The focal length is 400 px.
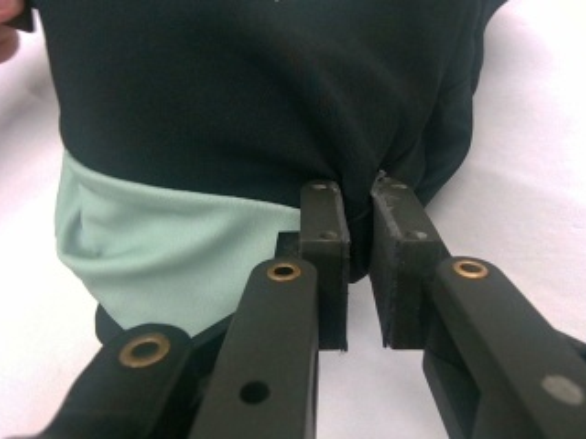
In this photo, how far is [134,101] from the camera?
0.323ft

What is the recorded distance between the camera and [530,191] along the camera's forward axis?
14.5 cm

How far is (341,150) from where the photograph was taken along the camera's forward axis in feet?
0.333

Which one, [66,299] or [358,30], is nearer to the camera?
[358,30]

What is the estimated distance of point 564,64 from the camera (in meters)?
0.156

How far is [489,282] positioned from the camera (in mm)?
67

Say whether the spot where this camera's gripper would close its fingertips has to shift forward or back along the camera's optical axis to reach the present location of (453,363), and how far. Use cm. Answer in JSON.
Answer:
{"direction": "back", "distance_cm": 4.3}

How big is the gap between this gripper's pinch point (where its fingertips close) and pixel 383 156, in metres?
0.029

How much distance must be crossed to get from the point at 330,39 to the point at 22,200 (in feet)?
0.829

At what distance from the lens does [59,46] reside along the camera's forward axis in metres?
0.097

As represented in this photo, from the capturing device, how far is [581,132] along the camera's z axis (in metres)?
0.144

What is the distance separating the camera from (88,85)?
99 millimetres

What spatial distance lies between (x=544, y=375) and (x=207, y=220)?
0.271 feet

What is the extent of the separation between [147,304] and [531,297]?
0.125 metres

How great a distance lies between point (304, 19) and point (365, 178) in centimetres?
4.1

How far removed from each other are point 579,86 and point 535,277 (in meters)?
0.081

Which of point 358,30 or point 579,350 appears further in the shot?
point 358,30

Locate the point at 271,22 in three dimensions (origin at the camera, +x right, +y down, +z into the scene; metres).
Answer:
(-0.004, -0.044, 0.089)

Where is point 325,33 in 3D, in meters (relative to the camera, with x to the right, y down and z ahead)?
(0.008, -0.044, 0.094)

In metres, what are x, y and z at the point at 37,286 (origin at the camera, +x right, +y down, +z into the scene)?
(-0.143, 0.038, 0.233)

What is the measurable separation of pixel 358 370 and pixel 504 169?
9.7 cm

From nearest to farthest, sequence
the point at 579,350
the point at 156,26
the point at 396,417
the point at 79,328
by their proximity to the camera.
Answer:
the point at 579,350 < the point at 156,26 < the point at 396,417 < the point at 79,328

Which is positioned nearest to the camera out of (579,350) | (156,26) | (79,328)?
(579,350)

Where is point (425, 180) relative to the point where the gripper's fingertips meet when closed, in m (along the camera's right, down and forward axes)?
(0.035, -0.024, 0.042)

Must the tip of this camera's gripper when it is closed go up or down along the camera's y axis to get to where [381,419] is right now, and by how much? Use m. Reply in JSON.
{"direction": "down", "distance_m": 0.062}

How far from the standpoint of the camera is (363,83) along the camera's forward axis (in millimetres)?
99

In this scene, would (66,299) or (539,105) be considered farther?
(66,299)
